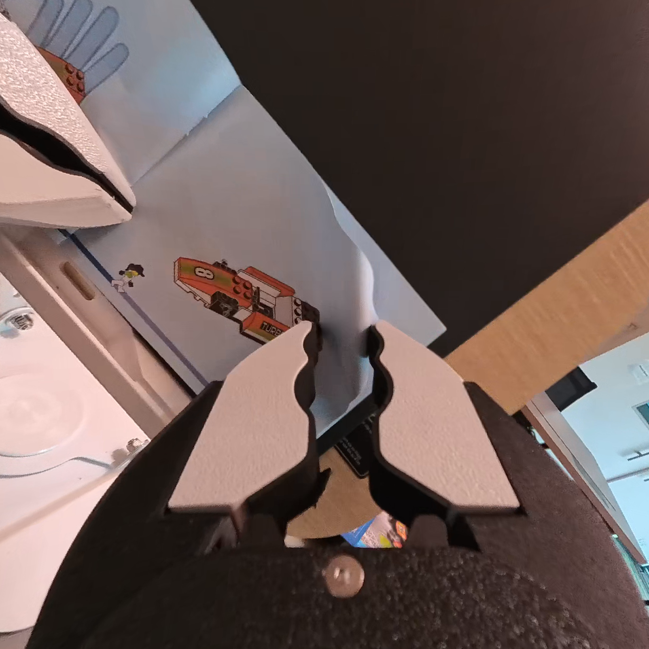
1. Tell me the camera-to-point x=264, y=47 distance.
~14 centimetres
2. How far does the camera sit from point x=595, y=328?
~13 centimetres
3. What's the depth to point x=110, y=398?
~29 centimetres
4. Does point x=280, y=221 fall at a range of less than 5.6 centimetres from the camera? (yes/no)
no
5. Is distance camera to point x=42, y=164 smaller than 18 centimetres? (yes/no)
yes
